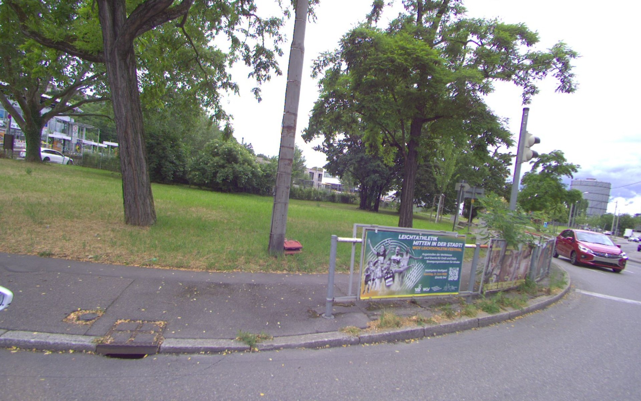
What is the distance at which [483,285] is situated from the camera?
5.45 m

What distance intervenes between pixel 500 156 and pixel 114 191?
41314mm

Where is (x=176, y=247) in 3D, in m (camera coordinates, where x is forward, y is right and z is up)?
(6.00, -2.64, -0.66)

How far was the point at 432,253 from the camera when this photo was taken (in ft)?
15.5

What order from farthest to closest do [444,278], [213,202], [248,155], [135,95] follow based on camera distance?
[248,155] > [213,202] > [135,95] > [444,278]

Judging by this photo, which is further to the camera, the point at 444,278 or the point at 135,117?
the point at 135,117

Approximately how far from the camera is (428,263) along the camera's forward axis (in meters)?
4.72

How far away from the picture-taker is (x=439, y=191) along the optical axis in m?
29.7

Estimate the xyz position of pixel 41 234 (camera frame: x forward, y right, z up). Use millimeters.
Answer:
(5716, -4860, -412)

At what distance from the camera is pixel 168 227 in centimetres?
736

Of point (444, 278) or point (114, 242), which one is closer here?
point (444, 278)

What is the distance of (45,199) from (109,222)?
3.28m

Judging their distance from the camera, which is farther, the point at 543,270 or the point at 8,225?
the point at 543,270

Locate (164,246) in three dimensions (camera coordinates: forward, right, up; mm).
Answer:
(5881, -2804, -629)

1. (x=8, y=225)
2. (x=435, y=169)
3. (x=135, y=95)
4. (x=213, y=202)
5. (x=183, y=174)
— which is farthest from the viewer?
(x=435, y=169)

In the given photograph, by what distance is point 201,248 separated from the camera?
6235mm

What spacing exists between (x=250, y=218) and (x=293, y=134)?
5255mm

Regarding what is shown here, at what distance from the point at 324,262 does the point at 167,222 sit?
4081 millimetres

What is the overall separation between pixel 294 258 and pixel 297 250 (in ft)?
1.06

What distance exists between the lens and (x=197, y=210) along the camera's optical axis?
11.1 m

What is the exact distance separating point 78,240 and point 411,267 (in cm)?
558

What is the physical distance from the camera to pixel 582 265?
13911mm

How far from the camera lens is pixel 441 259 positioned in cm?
481
